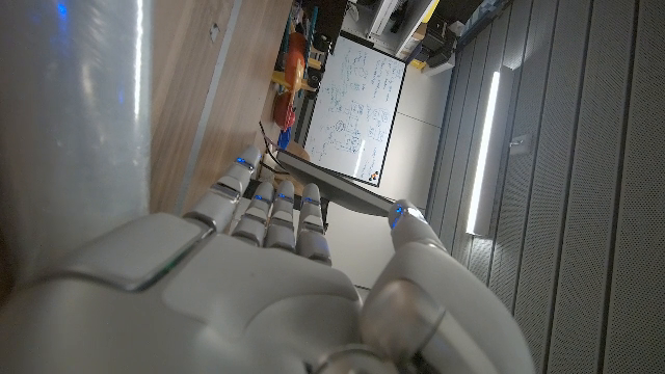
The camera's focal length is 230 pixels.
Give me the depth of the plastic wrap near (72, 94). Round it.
~8 cm
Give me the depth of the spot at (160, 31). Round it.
~16 cm
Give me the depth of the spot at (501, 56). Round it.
~196 cm
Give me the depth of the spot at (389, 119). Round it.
~225 cm
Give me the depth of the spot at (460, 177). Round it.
~213 cm
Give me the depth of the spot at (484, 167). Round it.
~176 cm
